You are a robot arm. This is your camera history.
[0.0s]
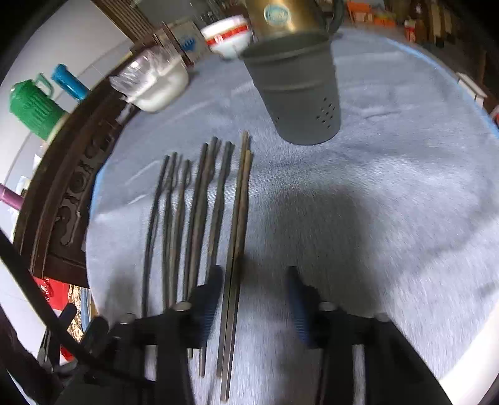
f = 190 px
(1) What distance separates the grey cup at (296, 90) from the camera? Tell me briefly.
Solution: It's roughly 12.0 centimetres from the lens.
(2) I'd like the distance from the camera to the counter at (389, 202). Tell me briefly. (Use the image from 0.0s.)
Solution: Roughly 12.7 centimetres from the viewpoint.
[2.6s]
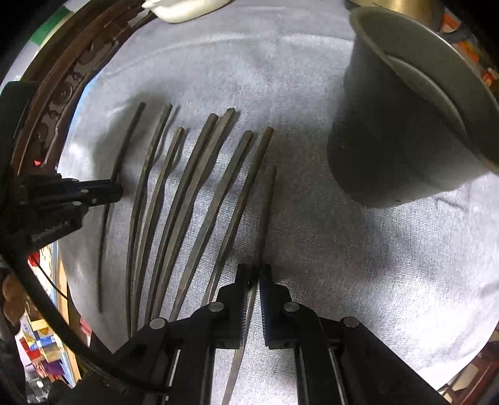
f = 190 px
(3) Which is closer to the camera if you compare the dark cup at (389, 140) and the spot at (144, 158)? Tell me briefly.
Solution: The dark cup at (389, 140), I think.
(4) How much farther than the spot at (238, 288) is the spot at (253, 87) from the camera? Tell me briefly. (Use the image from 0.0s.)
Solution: Something like 10.9 centimetres.
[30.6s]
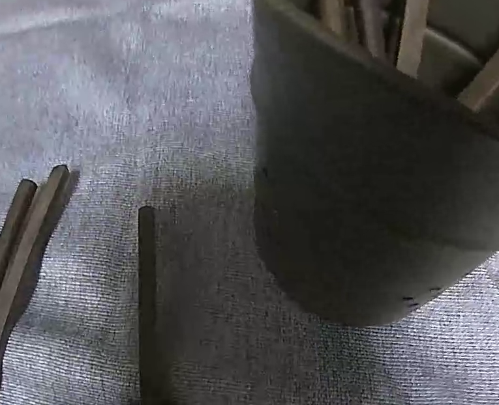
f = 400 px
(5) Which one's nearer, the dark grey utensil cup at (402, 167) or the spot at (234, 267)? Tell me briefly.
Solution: The closer one is the dark grey utensil cup at (402, 167).
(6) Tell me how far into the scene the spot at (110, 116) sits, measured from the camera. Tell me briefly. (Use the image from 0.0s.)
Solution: Looks like 43.0 centimetres.
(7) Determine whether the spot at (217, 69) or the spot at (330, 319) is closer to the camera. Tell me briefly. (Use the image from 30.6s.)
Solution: Going with the spot at (330, 319).
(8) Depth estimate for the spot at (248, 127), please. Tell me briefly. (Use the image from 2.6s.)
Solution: I'd estimate 13.8 centimetres.
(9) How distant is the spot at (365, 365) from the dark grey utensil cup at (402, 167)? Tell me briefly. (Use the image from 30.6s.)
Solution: About 8.4 centimetres.
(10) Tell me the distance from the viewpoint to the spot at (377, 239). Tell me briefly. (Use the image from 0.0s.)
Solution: 12.3 centimetres or so.
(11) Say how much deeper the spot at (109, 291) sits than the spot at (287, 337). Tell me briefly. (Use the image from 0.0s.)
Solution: By about 9.8 centimetres.
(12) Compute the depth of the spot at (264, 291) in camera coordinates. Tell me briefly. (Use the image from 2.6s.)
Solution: Looks like 9.3 centimetres.
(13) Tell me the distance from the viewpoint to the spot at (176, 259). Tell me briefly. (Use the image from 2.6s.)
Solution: I'd estimate 14.0 centimetres.
